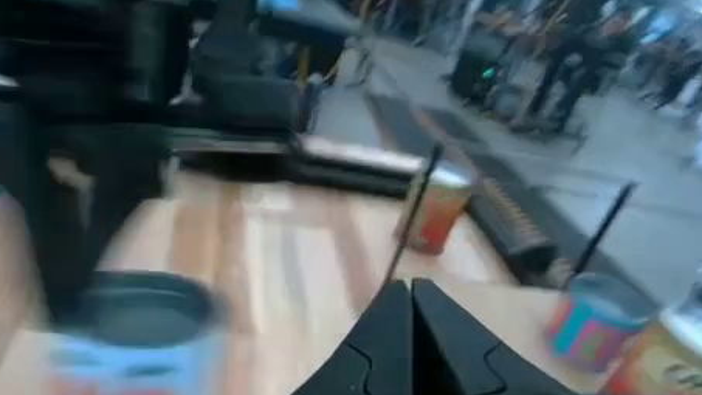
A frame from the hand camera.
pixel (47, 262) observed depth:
0.19 metres.
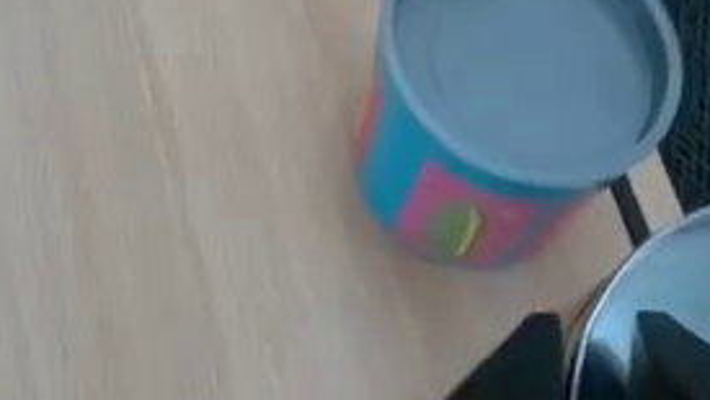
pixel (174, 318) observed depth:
0.18 metres.
